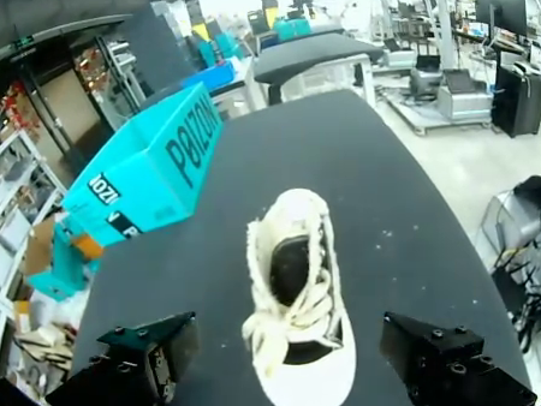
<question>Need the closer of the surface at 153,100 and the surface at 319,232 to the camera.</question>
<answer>the surface at 319,232</answer>
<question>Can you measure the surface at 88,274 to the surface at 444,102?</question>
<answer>2.88 meters</answer>
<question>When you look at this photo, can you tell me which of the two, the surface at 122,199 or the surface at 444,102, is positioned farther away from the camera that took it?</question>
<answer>the surface at 444,102</answer>
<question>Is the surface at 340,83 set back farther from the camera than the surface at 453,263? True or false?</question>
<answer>true</answer>
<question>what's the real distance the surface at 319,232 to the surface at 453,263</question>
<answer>0.18 meters</answer>
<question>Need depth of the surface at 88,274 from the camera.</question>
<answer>1.39 meters</answer>
